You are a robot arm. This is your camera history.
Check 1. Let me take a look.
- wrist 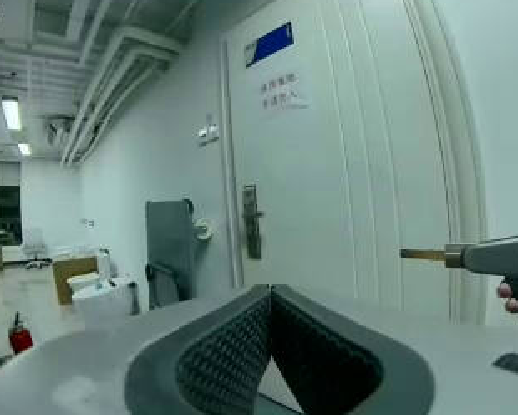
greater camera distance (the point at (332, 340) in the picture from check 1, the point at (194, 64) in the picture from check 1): point at (194, 64) in the picture from check 1
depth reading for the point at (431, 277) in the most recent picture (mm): 678
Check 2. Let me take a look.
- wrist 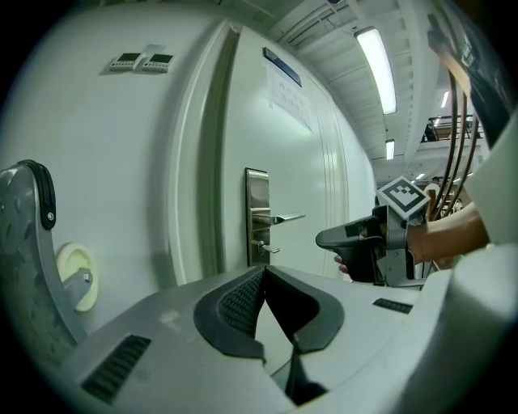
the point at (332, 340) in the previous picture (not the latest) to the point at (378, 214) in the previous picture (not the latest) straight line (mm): 790
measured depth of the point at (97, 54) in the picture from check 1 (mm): 1892
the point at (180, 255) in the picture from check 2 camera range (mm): 219
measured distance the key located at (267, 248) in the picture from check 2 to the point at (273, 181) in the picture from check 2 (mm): 191
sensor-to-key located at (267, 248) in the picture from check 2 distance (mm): 316
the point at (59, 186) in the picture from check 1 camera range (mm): 4119
